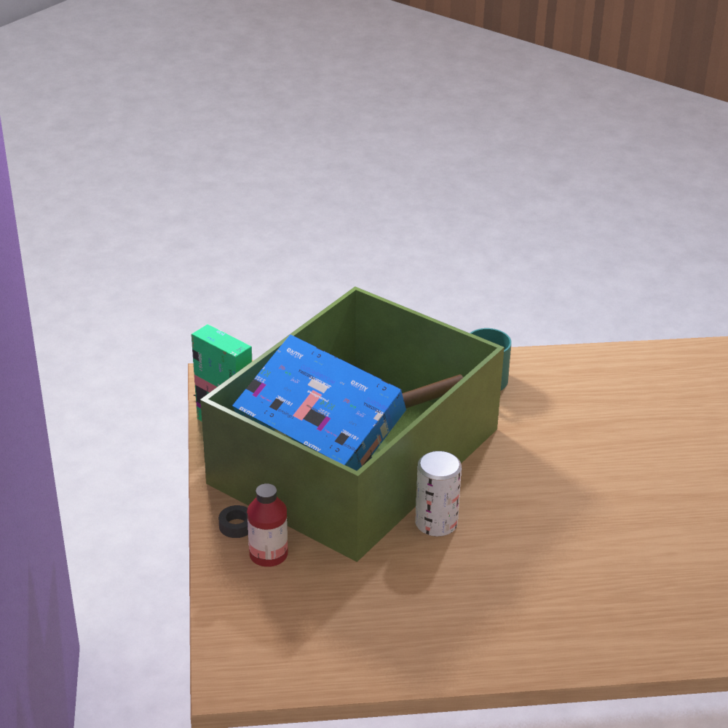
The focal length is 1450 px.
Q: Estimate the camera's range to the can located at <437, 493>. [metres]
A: 2.17 metres
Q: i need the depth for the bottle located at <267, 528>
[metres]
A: 2.12 metres
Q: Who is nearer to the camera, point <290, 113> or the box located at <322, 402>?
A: the box located at <322, 402>
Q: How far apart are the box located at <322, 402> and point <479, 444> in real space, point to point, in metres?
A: 0.33 metres
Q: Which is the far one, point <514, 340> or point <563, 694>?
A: point <514, 340>
